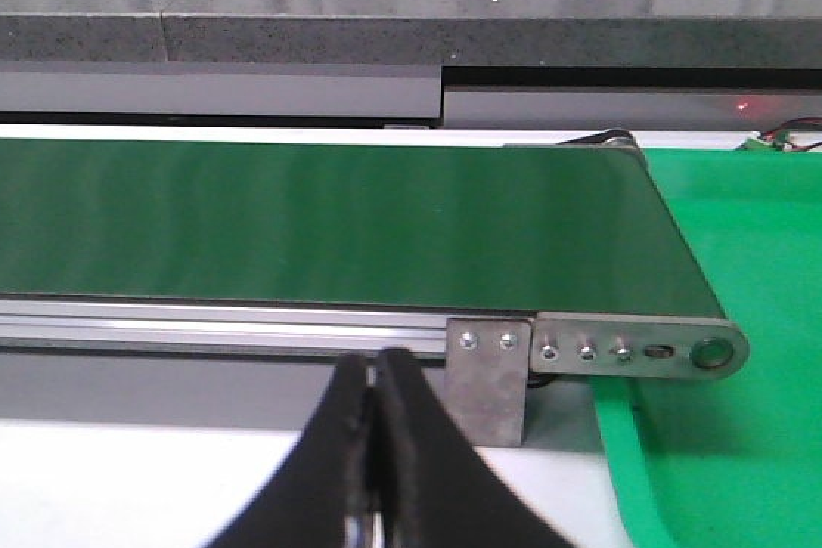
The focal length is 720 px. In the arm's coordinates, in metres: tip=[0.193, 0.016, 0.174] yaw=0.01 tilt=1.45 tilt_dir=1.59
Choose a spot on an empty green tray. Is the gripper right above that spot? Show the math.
Empty green tray: at (726, 463)
Going straight down, the gripper lands: below the image
Gap right in the image ≈ 0.131 m
Gap up in the image ≈ 0.127 m
Image right, in the arm's axes = (cos(yaw), sin(yaw)) = (cos(0.01), sin(0.01)) = (1.000, 0.010)
Image up, in the arm's axes = (-sin(yaw), cos(yaw)) = (-0.010, 1.000)
Move = gap right · image right + gap up · image up = 0.131 · (1.000, 0.010) + 0.127 · (-0.010, 1.000) = (0.130, 0.128) m
New position = tip + move = (0.193, 0.016) + (0.130, 0.128) = (0.323, 0.144) m
Length of the move = √(0.130² + 0.128²) = 0.182 m
Lined up (within 0.02 m)? 0.182 ≥ 0.02, so no
